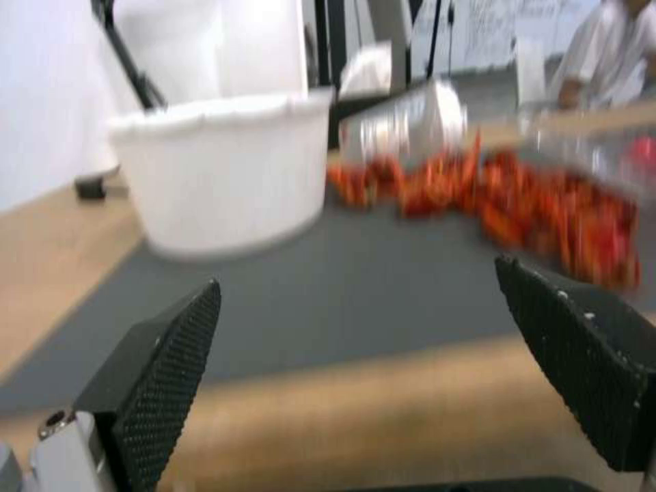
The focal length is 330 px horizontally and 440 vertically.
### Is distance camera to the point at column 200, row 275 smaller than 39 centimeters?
Yes

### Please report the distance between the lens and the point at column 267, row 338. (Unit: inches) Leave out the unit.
7.4

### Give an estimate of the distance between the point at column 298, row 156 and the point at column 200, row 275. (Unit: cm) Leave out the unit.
10.9

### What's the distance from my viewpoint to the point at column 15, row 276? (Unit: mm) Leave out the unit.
308

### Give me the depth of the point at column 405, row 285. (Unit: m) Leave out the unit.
0.218

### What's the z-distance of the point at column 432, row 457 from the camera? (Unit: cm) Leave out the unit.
14.0

